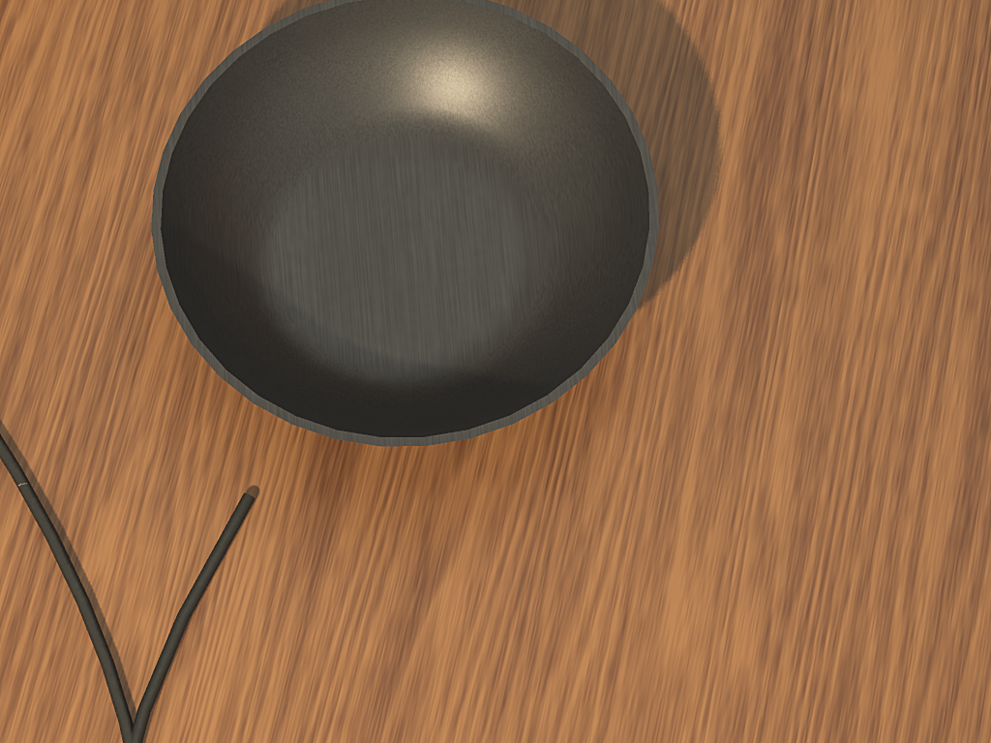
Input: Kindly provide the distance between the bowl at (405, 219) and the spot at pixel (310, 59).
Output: 2.4 inches.
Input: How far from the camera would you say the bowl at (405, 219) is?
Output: 35.7 inches.
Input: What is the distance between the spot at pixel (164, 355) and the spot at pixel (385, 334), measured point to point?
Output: 2.9 inches.
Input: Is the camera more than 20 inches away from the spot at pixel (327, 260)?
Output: Yes.
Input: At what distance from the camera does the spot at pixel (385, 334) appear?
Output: 35.1 inches.
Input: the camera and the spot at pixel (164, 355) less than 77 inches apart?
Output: Yes.
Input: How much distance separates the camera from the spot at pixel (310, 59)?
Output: 35.7 inches.
